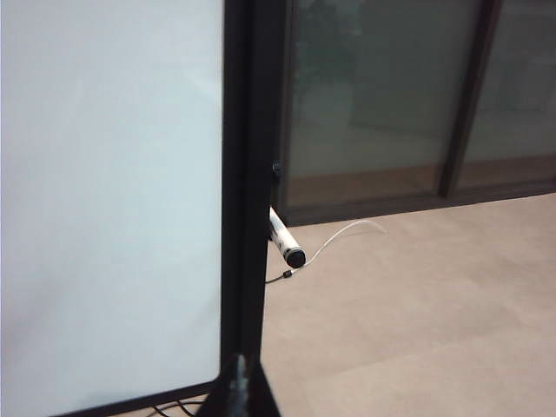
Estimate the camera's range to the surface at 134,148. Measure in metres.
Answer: Roughly 0.275 m.
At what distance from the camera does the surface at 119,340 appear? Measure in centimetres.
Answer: Roughly 33.9 cm.
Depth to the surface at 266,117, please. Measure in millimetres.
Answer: Roughly 282 mm.
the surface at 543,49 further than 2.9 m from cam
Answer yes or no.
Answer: No.
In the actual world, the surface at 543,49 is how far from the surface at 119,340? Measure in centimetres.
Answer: Roughly 255.5 cm.
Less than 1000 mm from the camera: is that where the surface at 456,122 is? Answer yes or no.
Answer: No.
